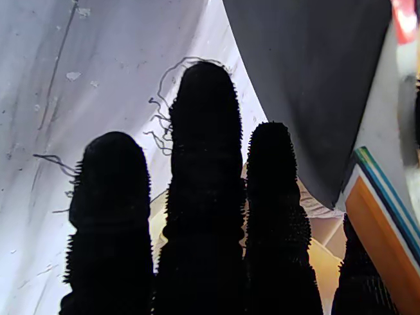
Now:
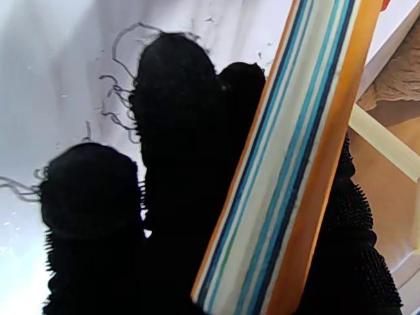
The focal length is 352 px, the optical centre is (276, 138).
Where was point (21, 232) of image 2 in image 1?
out of view
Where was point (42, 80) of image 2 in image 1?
out of view
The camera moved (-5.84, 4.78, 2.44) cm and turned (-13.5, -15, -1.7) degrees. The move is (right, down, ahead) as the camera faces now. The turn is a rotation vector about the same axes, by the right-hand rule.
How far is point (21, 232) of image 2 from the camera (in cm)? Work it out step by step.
In image 1: out of view, so can't triangulate
Depth ≈ 18.2 cm
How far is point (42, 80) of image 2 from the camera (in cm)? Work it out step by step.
In image 1: out of view, so can't triangulate
Depth ≈ 13.4 cm
